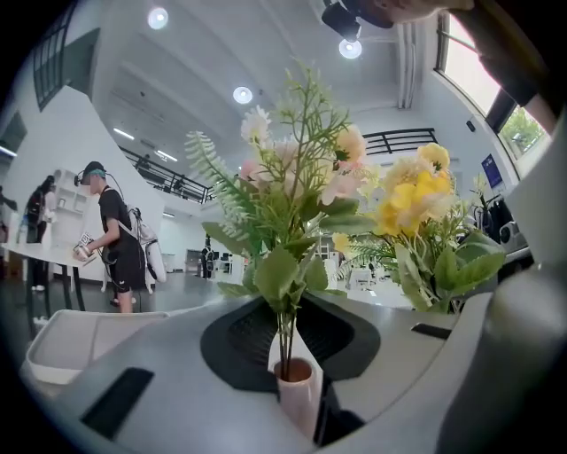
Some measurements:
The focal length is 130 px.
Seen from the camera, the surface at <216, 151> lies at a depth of 17.3 ft.
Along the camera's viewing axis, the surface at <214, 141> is 15.9 ft out.
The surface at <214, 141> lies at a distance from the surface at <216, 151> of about 1.7 ft.
